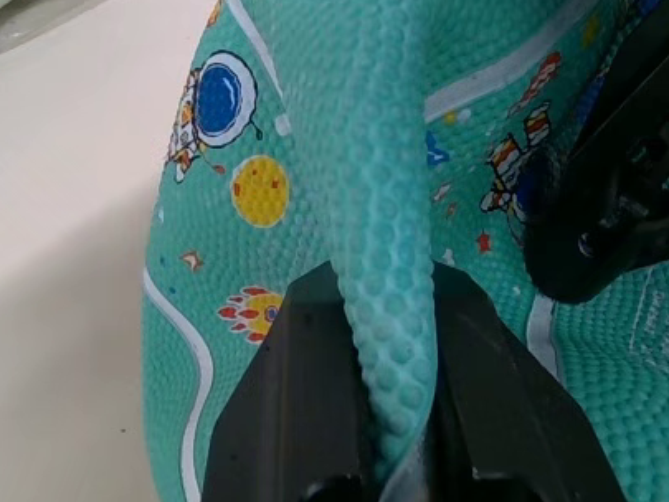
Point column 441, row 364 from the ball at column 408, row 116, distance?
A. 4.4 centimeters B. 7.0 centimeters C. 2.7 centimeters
C
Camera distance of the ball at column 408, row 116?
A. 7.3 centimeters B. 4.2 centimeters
A
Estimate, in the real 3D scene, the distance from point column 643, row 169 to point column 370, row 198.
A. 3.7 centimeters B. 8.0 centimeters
B
